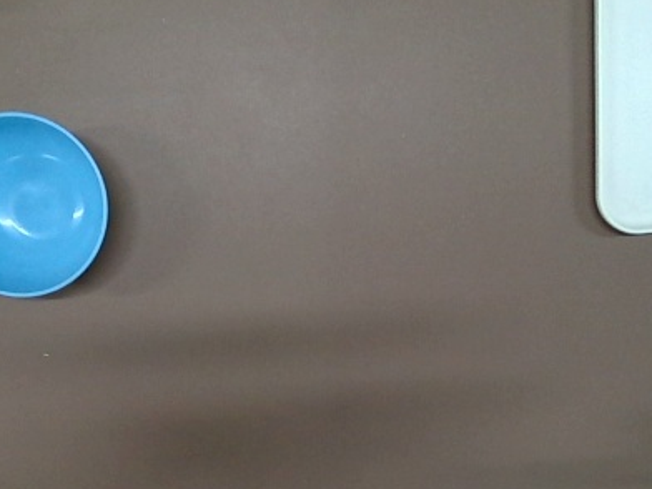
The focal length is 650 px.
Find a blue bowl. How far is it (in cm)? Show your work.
Pixel: (15, 193)
Endpoints: (17, 112), (17, 296)
Size in the image = 296 − 112 = 184 px
True size ≈ 13.7 cm
Distance = focal length × true size / size in the image = 650 × 13.7 / 184 = 48.4 cm
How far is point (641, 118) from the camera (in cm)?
50.5
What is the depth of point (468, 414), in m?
0.551
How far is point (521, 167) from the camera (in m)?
0.514
